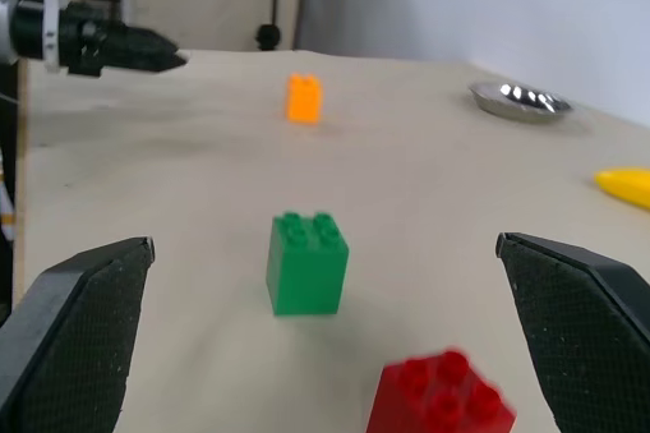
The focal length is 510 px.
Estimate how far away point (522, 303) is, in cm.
9.6
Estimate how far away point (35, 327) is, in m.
0.06
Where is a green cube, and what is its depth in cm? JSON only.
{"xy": [307, 262], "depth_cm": 23.5}
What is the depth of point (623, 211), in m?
0.42
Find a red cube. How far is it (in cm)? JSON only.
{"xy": [439, 423], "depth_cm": 15.0}
